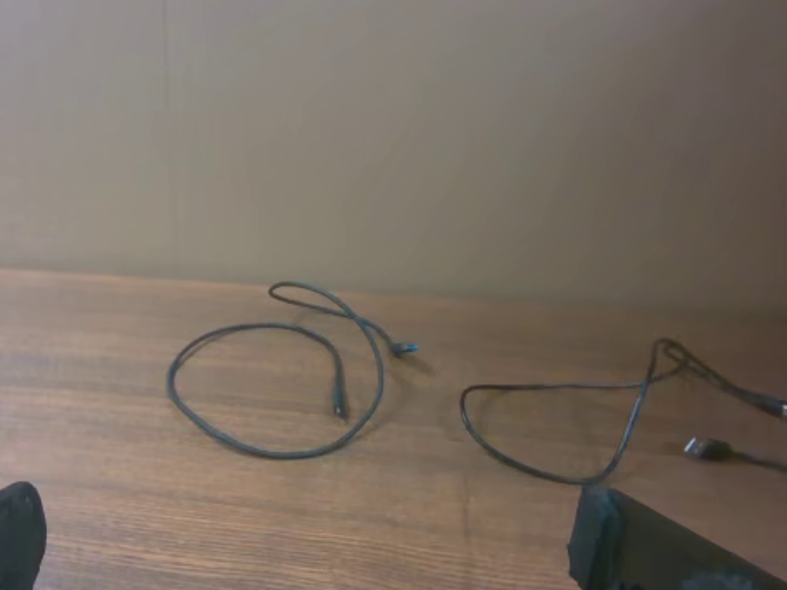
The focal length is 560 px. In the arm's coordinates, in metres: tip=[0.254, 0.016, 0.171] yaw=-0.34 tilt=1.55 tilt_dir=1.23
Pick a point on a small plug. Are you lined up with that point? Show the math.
Small plug: pixel (708, 449)
Where the gripper would land if it went straight down: below the picture
Gap right in the picture ~ 0.277 m
Gap up in the picture ~ 0.241 m
Picture right, in the arm's axes = (cos(yaw), sin(yaw)) = (cos(-0.34), sin(-0.34)) = (0.943, -0.333)
Picture up, in the arm's axes = (-sin(yaw), cos(yaw)) = (0.333, 0.943)
Move = gap right * picture right + gap up * picture up = 0.277 * (0.943, -0.333) + 0.241 * (0.333, 0.943) = (0.341, 0.135) m
Goal = tip + move = (0.254, 0.016) + (0.341, 0.135) = (0.595, 0.151) m
Length of the move = sqrt(0.341**2 + 0.135**2) = 0.367 m
Lined up (within 0.02 m)? 0.367 >= 0.02, so no
